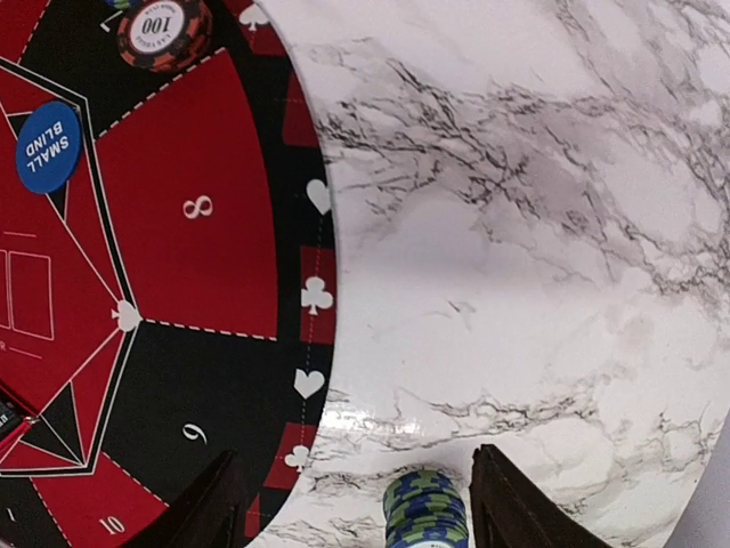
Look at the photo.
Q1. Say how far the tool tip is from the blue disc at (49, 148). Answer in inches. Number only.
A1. 7.9

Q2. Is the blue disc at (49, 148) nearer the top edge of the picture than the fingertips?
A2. yes

